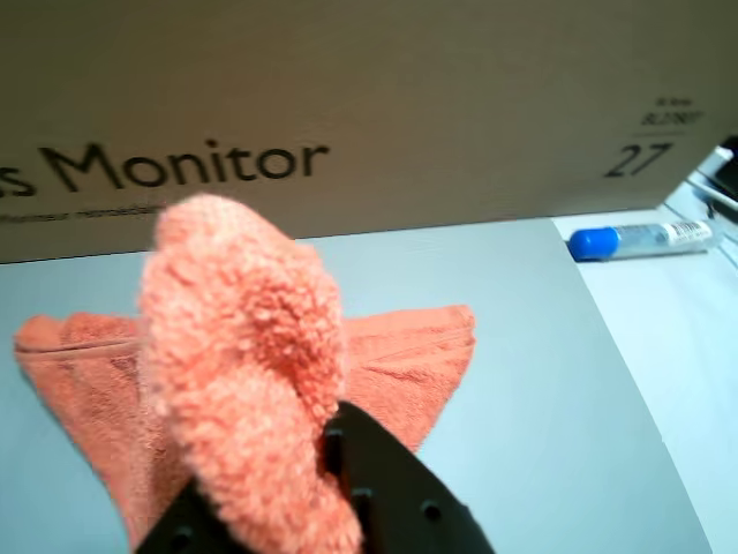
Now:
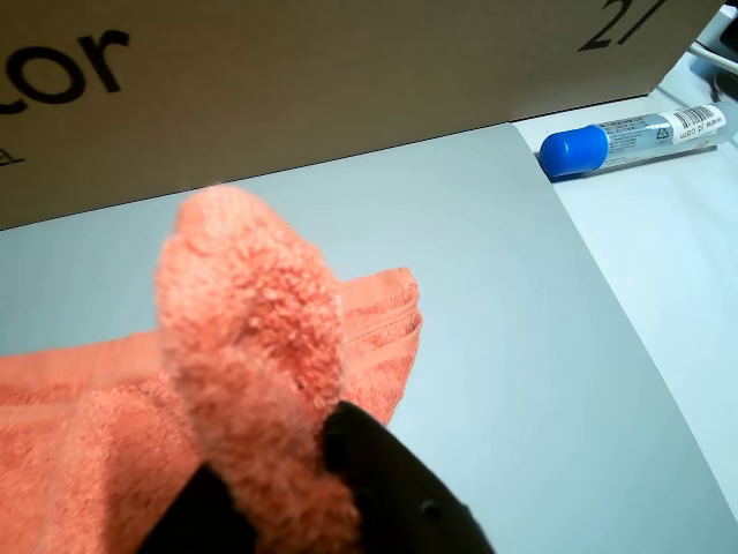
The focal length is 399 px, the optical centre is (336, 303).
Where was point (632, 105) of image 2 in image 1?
[642, 215]
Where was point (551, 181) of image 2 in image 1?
[576, 262]
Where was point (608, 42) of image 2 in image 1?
[622, 173]
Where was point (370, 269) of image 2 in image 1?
[441, 305]
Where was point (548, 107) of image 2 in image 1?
[576, 210]
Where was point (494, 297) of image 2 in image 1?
[529, 336]
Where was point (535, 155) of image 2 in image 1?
[565, 242]
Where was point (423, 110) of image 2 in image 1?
[487, 204]
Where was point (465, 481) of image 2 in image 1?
[500, 456]
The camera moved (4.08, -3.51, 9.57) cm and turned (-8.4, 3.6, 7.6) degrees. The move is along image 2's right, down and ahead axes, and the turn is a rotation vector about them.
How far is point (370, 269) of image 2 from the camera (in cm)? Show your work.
Same point in image 1: (441, 305)
Lens distortion: small
With the camera's turn undone = (441, 305) rotated by (8.4, -3.6, -7.6) degrees = (411, 234)
Parallax in x = 411 - 370 = 41 px
Pixels from centre = 411 - 336 = 75 px
Depth = (focal length * move right - pixels from centre * move ahead) / parallax = (399 * 4.08 - 75 * 9.57) / 41 = (1627.92 - 717.75) / 41 = 910.17 / 41 = 22.2 cm
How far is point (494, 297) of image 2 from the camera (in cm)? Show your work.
Same point in image 1: (529, 336)
Lens distortion: small
With the camera's turn undone = (529, 336) rotated by (8.4, -3.6, -7.6) degrees = (498, 254)
Parallax in y = 254 - 297 = -43 px
Pixels from centre = 254 - 303 = -49 px
Depth = (focal length * move down - pixels from centre * move ahead) / parallax = (399 * (-3.51) - (-49) * 9.57) / (-43) = (-1400.49 - (-468.93)) / (-43) = -931.56 / (-43) = 21.7 cm
